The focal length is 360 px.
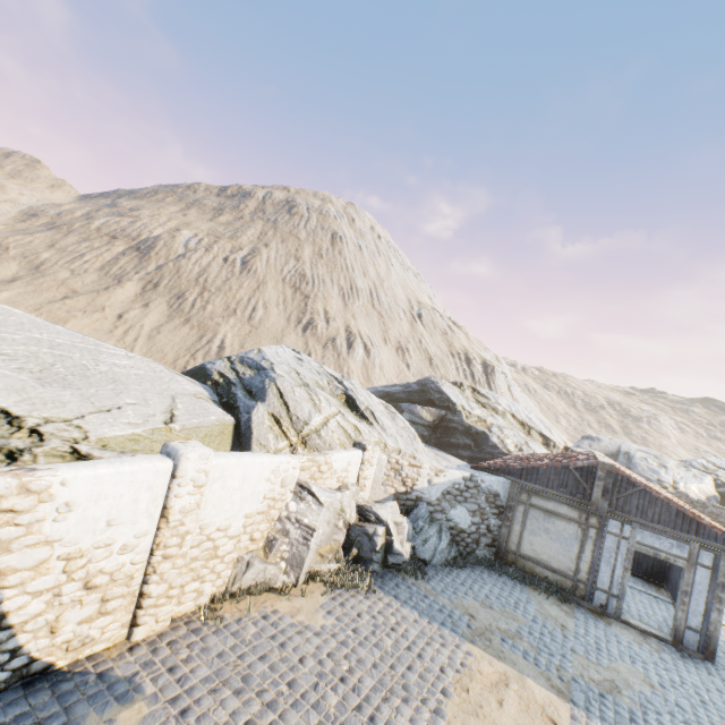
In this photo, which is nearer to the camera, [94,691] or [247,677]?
[94,691]

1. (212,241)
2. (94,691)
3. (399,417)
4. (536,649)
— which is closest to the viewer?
(94,691)

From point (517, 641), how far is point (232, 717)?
6.76 m

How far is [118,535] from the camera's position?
5.70m

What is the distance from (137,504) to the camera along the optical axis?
5.86 metres

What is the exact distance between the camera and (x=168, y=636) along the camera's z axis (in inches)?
251

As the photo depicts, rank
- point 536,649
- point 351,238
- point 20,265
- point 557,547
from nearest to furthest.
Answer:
point 536,649
point 557,547
point 20,265
point 351,238

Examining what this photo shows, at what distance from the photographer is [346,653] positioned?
6.99m

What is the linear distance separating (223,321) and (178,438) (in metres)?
35.7

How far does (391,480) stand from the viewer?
12180mm

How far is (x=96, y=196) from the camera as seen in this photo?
78.9 meters

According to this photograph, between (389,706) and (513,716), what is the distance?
2365mm

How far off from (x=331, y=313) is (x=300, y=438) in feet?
133

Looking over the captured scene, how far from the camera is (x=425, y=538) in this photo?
1195 cm

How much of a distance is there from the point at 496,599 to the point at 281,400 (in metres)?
8.73

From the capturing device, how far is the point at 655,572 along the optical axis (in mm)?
14945

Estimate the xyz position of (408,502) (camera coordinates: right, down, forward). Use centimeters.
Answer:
(156, 475, 1231)

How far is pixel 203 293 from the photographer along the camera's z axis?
149 feet

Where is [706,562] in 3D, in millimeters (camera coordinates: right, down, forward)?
(9721, 5654, 10250)

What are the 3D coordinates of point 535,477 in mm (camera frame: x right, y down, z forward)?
(6087, 4052, 12773)

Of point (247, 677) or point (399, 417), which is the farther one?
point (399, 417)

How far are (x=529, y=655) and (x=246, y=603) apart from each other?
21.4 feet

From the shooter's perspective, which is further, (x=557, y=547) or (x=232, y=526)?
(x=557, y=547)
